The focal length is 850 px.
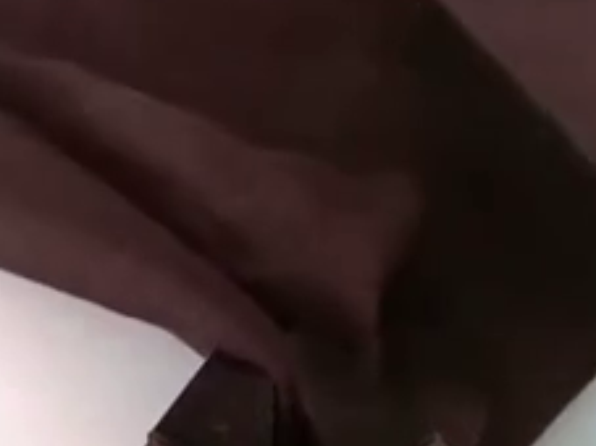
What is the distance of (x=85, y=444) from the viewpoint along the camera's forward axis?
155 millimetres

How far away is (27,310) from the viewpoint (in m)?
0.158

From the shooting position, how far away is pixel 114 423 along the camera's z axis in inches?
6.05

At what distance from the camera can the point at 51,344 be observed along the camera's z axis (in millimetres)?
157

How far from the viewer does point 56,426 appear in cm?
15.6
